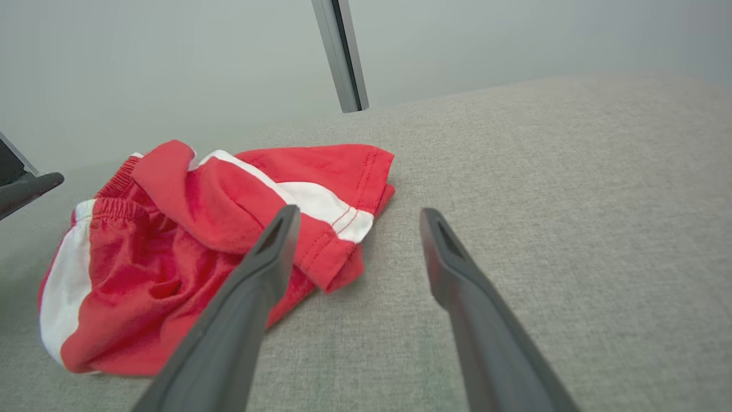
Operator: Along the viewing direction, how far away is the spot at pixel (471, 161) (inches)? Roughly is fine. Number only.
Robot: 9
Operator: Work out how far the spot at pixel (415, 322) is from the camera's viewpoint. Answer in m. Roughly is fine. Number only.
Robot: 0.15
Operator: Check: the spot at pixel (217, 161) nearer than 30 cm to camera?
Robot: yes
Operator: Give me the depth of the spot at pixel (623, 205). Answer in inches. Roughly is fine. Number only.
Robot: 7
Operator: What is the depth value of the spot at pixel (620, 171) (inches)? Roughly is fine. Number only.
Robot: 8
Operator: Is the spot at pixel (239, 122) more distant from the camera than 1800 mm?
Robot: no
